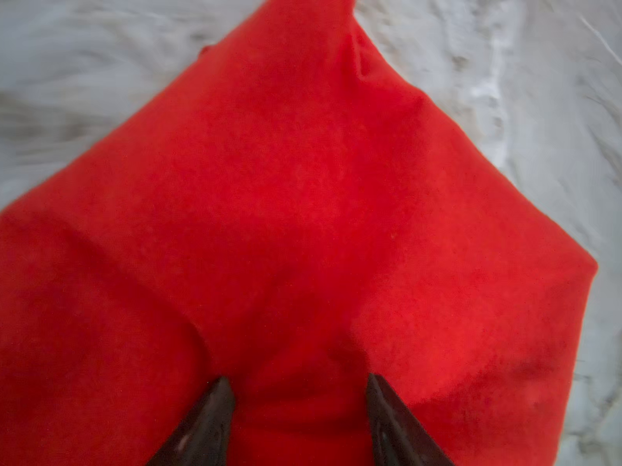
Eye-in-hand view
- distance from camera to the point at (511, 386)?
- The camera sees the point at (511, 386) at a depth of 11.6 centimetres.
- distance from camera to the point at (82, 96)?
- The camera sees the point at (82, 96) at a depth of 9.8 centimetres.
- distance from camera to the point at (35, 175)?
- The camera sees the point at (35, 175) at a depth of 8.8 centimetres.
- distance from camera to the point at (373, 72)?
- The camera sees the point at (373, 72) at a depth of 12.3 centimetres.
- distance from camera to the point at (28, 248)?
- The camera sees the point at (28, 248) at a depth of 7.9 centimetres.
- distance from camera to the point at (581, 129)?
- The camera sees the point at (581, 129) at a depth of 21.3 centimetres.
